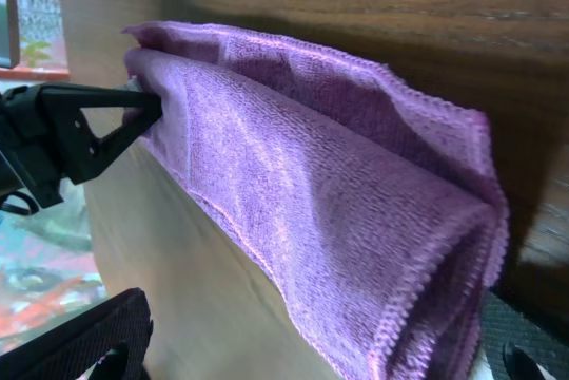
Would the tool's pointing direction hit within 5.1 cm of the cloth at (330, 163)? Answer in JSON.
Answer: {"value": true}
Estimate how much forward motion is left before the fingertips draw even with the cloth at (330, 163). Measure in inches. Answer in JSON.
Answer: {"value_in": 1.0}
